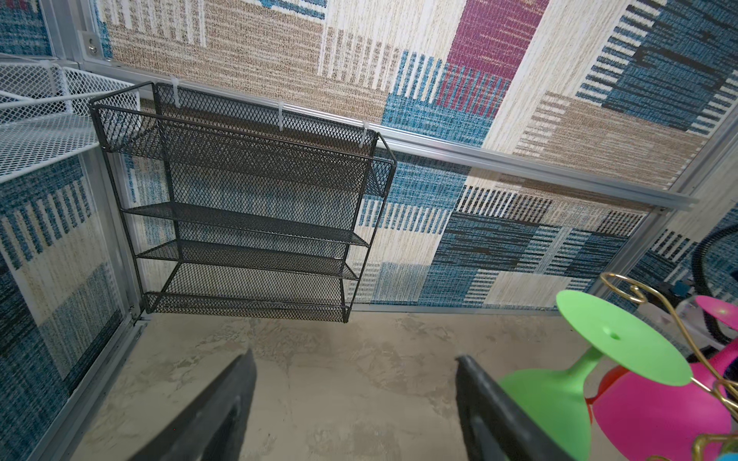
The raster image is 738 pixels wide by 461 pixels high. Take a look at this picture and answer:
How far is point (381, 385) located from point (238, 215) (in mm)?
387

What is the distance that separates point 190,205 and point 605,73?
0.775 meters

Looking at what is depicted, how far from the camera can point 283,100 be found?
1.355ft

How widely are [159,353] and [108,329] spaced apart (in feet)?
0.444

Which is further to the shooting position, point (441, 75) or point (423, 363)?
point (423, 363)

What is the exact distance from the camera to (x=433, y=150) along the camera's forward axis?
0.450 metres

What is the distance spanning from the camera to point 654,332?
188 mm

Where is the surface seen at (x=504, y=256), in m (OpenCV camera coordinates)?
(0.388, 0.079, 0.680)

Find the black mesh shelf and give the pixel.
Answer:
(248, 223)

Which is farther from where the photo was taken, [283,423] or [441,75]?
[441,75]

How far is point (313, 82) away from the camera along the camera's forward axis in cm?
40.7

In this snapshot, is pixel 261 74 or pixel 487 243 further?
pixel 487 243

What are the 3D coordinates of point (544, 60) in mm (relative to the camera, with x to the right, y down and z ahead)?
(324, -264, 445)

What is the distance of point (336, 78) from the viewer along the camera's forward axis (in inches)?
16.11

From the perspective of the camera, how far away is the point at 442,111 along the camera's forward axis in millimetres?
463

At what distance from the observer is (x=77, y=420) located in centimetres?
35.4

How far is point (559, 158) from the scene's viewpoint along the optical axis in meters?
0.556

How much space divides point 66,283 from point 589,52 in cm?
90.7
